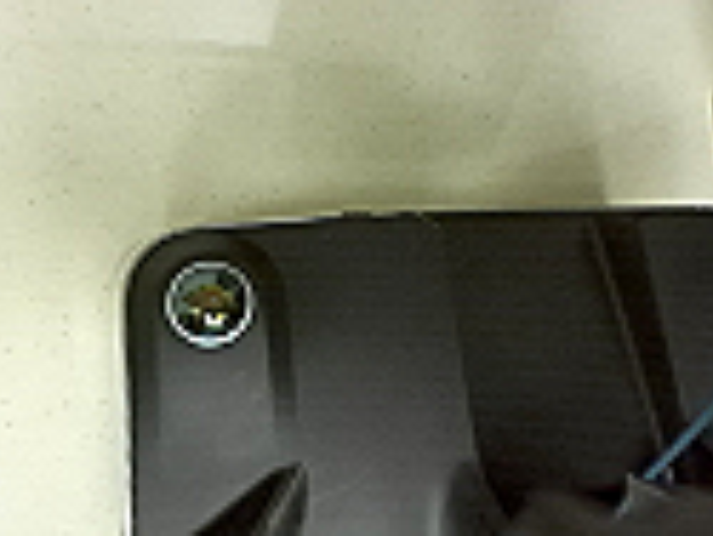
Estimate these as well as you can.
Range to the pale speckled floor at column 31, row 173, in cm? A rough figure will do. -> 58 cm.
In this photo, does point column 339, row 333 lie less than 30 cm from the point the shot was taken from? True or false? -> False.
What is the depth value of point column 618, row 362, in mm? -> 446 mm.
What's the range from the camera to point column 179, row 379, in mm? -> 330 mm.
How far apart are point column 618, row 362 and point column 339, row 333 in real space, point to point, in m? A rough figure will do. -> 0.26 m.
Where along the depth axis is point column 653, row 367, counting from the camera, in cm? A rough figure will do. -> 43 cm.
